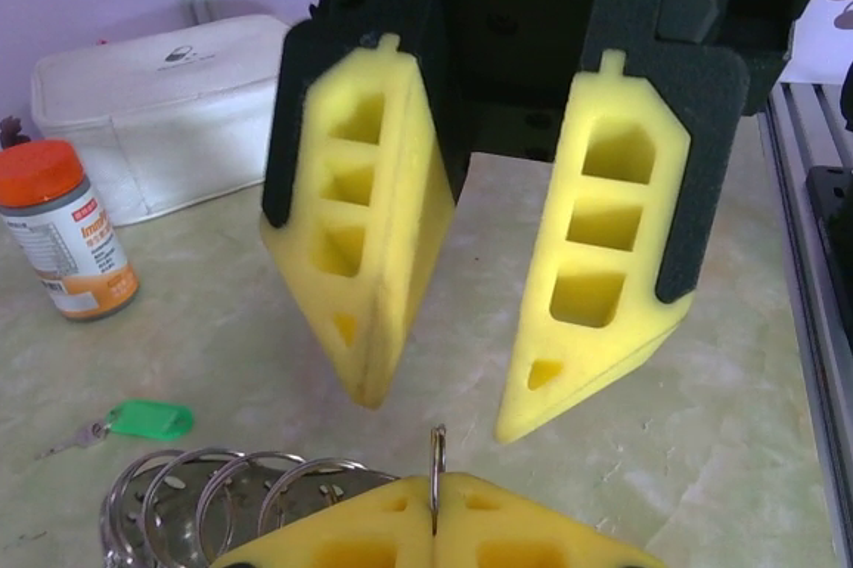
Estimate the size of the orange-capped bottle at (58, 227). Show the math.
Physical size ≈ 11.4 cm
Endpoints: (17, 146), (103, 314)
Size in pixels = √((103 - 17)² + (314 - 146)²) = 189 px
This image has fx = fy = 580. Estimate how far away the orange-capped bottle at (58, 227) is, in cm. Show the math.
Distance from the camera = focal length × physical size / size in pixels = 580 × 11.4 / 189 = 35.0 cm
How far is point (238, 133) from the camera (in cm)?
49.0
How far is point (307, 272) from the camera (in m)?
0.106
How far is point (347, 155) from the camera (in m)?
0.105
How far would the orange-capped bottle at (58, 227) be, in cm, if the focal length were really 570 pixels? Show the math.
Distance from the camera = focal length × physical size / size in pixels = 570 × 11.4 / 189 = 34.4 cm
